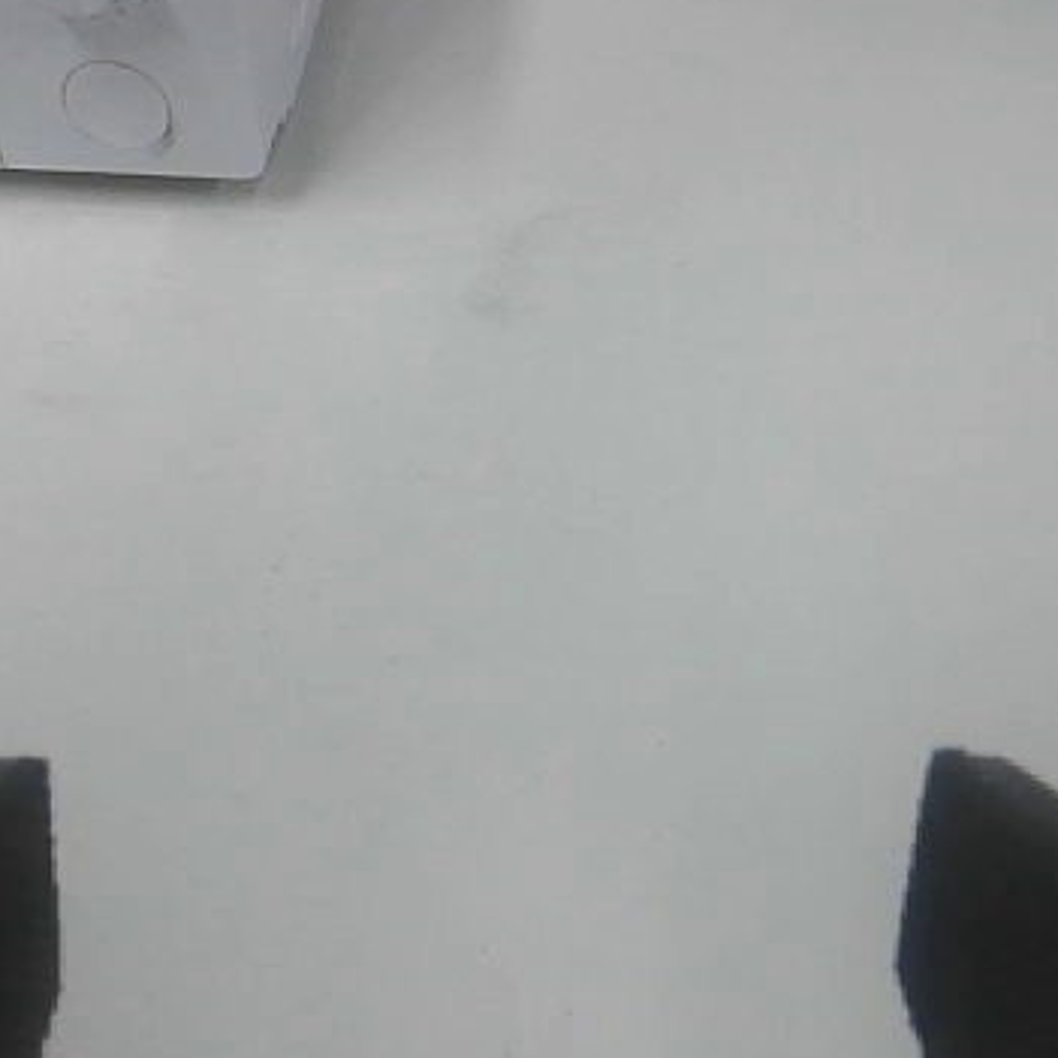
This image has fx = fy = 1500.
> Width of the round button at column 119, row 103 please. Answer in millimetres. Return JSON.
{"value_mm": 36}
